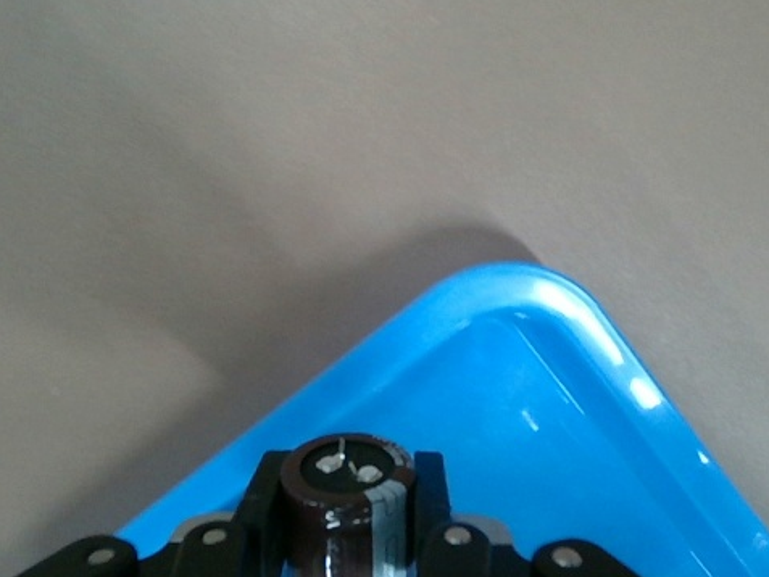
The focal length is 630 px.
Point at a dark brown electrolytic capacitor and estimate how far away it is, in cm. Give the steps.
Location: (347, 484)
Opposite edges: (289, 543), (405, 543)
Size in pixels = 405 - 289 = 116 px
Actual size ≈ 2.5 cm
Depth = focal length * actual size / size in pixels = 630 * 2.5 / 116 = 13.6 cm
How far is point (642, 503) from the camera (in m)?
0.232
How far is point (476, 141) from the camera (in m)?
0.205
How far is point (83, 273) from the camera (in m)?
0.210
